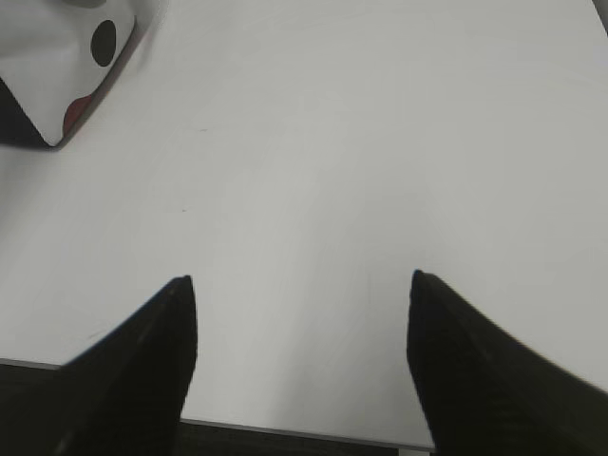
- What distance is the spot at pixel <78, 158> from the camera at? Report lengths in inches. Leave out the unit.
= 17.6
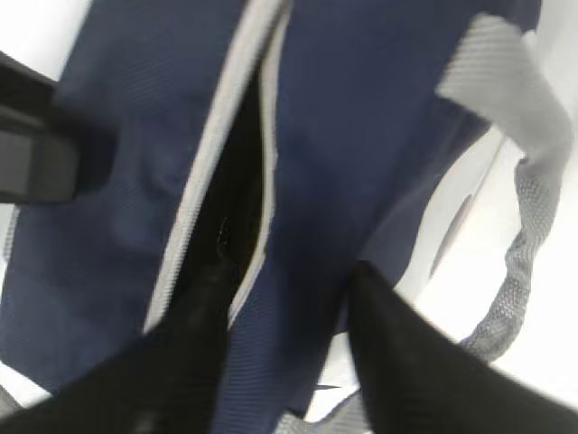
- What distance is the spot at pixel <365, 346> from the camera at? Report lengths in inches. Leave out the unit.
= 4.0
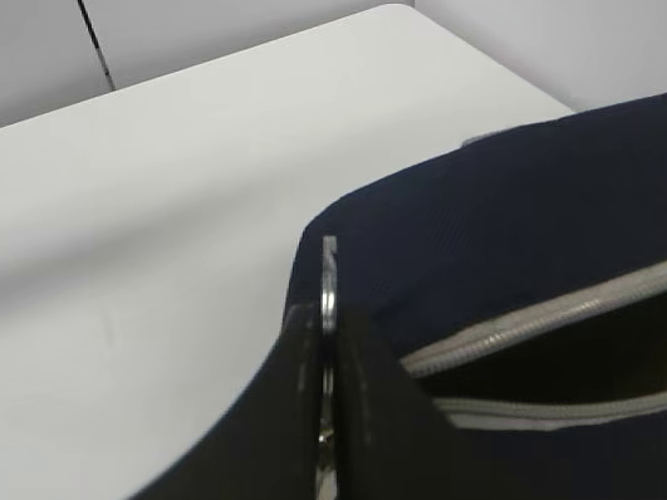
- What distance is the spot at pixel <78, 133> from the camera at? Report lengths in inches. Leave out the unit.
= 24.5
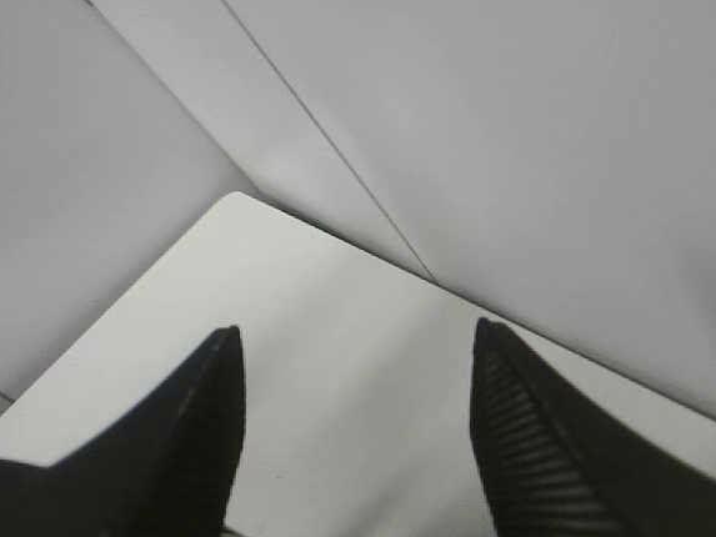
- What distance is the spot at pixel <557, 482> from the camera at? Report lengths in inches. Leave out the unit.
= 3.0
